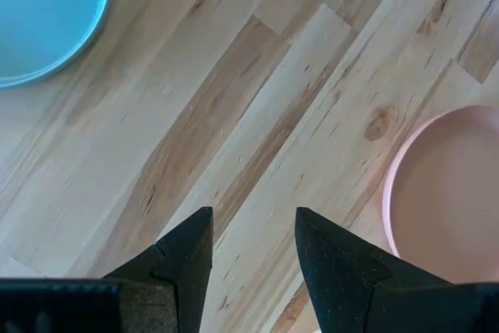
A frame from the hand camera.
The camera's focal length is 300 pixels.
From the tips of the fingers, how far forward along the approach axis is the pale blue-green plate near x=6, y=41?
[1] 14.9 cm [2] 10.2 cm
[1]
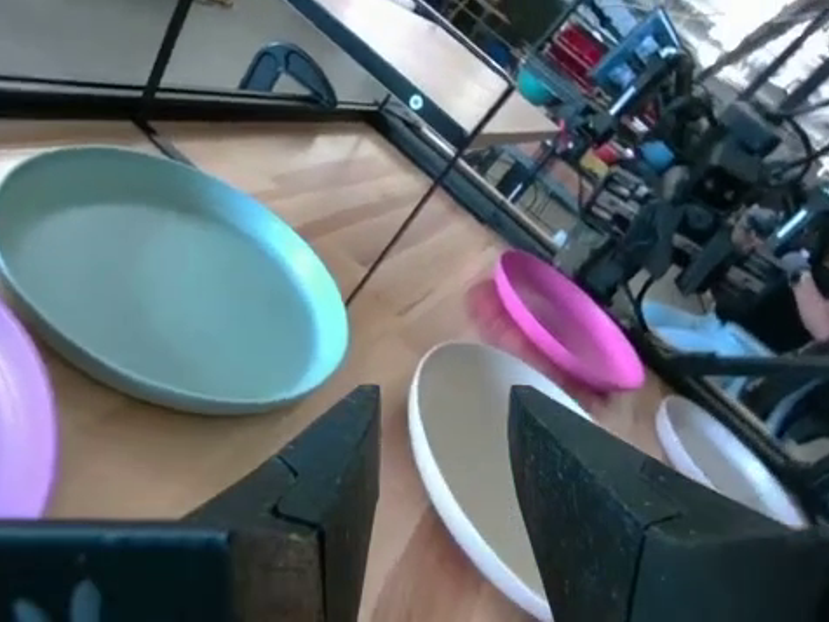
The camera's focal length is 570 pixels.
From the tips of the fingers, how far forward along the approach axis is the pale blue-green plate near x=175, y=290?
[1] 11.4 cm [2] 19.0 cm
[2]
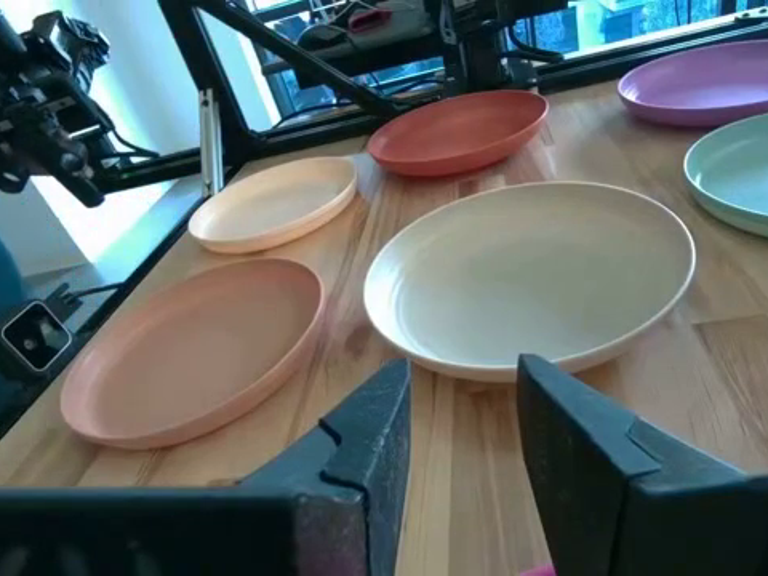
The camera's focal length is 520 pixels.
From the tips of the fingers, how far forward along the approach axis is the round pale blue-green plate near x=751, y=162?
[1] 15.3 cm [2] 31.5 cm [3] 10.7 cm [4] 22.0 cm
[2]
